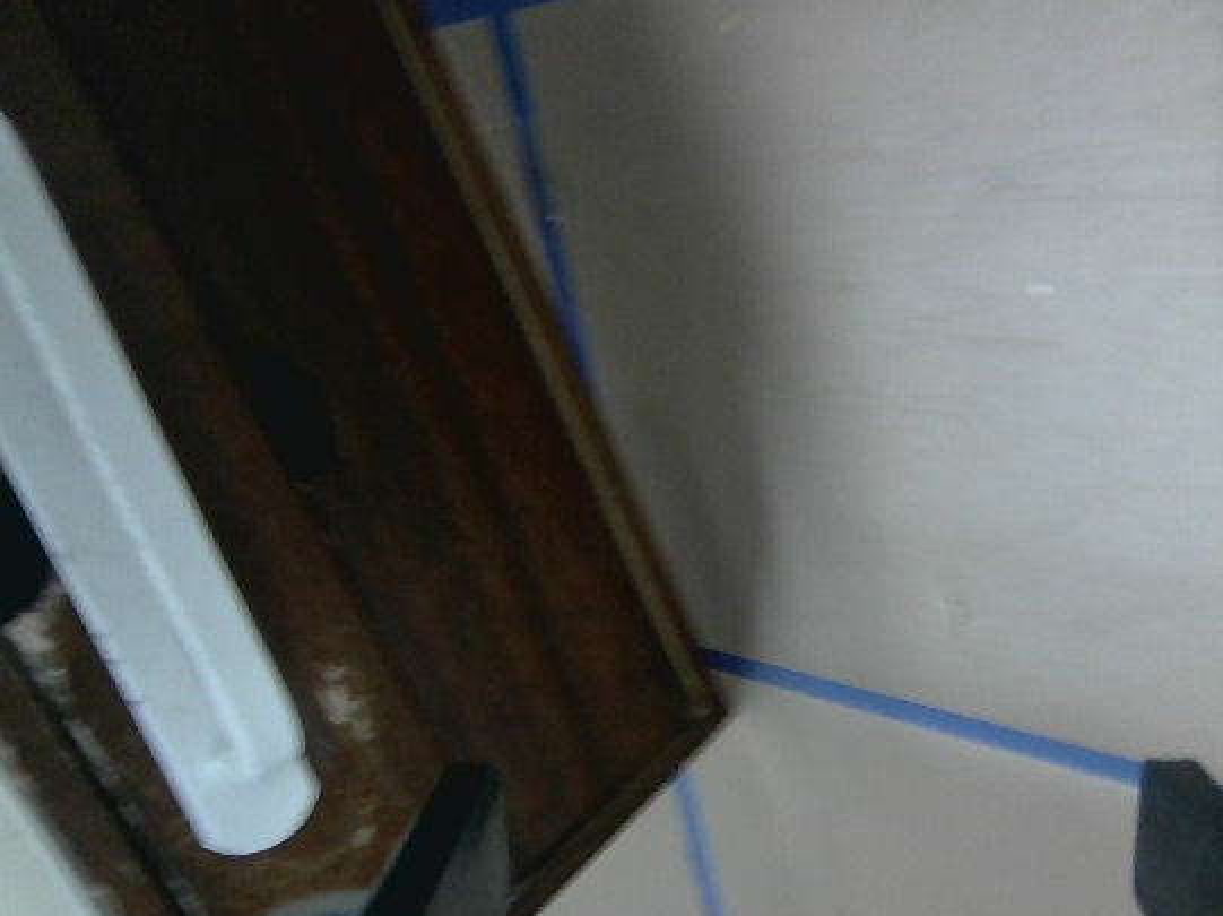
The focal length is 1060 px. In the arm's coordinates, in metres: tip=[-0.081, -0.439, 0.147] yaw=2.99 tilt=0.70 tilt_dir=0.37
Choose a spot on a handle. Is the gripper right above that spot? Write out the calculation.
Handle: at (134, 595)
Going straight down, the gripper lands at: (1165, 415)
Offset right in the image ≈ -0.169 m
Offset up in the image ≈ -0.019 m
Image right, in the arm's axes = (cos(yaw), sin(yaw)) = (cos(2.99), sin(2.99)) = (-0.989, 0.151)
Image up, in the arm's axes = (-sin(yaw), cos(yaw)) = (-0.151, -0.989)
Move = offset right × image right + offset up × image up = -0.169 × (-0.989, 0.151) + (-0.019) × (-0.151, -0.989) = (0.170, -0.007) m
New position = tip + move = (-0.081, -0.439) + (0.170, -0.007) = (0.089, -0.446) m
Distance to move = √(0.170² + (-0.007)²) = 0.170 m
Lined up (within 0.02 m)? 0.170 ≥ 0.02, so no
